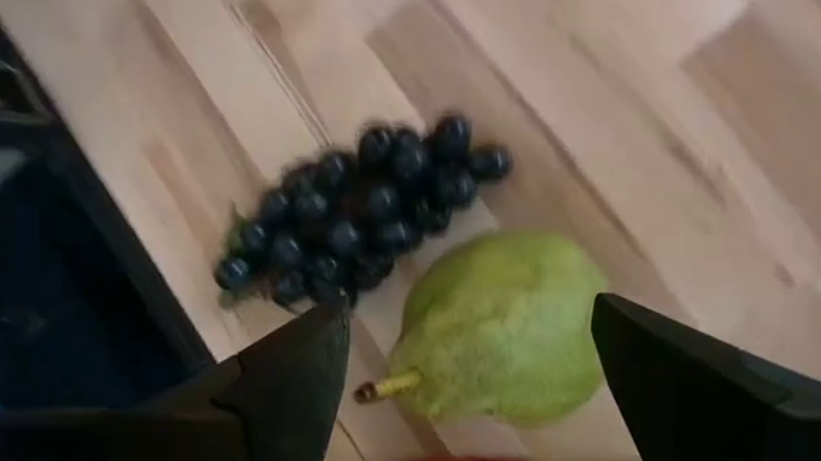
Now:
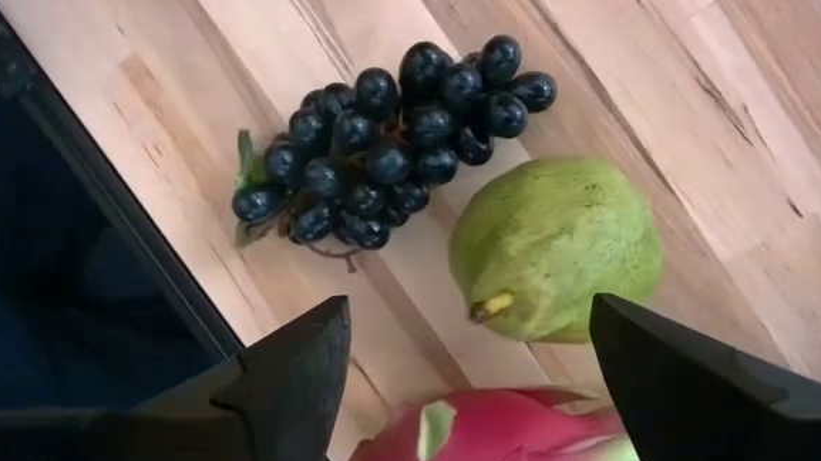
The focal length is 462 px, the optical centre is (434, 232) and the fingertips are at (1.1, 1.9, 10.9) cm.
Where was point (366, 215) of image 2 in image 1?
[333, 282]
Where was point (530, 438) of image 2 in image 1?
out of view
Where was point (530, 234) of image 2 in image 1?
[459, 314]
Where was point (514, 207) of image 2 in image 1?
[456, 282]
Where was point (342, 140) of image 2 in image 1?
[303, 216]
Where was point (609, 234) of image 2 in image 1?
[545, 314]
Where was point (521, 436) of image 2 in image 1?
out of view
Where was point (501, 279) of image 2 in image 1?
[420, 360]
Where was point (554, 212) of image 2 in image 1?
[492, 292]
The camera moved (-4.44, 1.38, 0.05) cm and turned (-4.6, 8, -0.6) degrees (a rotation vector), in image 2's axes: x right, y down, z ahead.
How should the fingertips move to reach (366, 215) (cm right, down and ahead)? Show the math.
Match in image 1: (333, 282)
Lens distortion: small
Corrected for the turn = (333, 282) rotated by (4.6, -8, 0.6) degrees = (263, 245)
Parallax in x = 263 − 366 = -103 px
Pixels from centre = 263 − 434 = -171 px
Depth = (focal length × move right − pixels from centre × move ahead) / parallax = (462 × (-4.44) − (-171) × 0.05) / (-103) = (-2051.28 − (-8.55)) / (-103) = -2042.73 / (-103) = 19.8 cm
Right of the camera = (x − centre x) × depth / focal length = (366 − 434) × 19.8 / 462 = -2.9 cm
Down from the camera = (y − centre y) × depth / focal length = (215 − 232) × 19.8 / 462 = -0.7 cm
Offset = (right, down, depth) − fingertips = (-2.9, -0.7, 19.8) − (1.1, 1.9, 10.9) = (-4.0, -2.6, 8.9) cm
Would the fingertips close on that exact spot? no
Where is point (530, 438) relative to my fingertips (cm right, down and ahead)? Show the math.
Match in image 1: out of view, so can't triangulate
Estimated depth ≈ 17.4 cm
Right of the camera = (x − centre x) × depth / focal length = (530 − 434) × 17.4 / 462 = 3.6 cm
Down from the camera = (y − centre y) × depth / focal length = (438 − 232) × 17.4 / 462 = 7.8 cm
Offset = (right, down, depth) − fingertips = (3.6, 7.8, 17.4) − (1.1, 1.9, 10.9) = (2.5, 5.9, 6.5) cm
Would the fingertips close on that exact spot? no
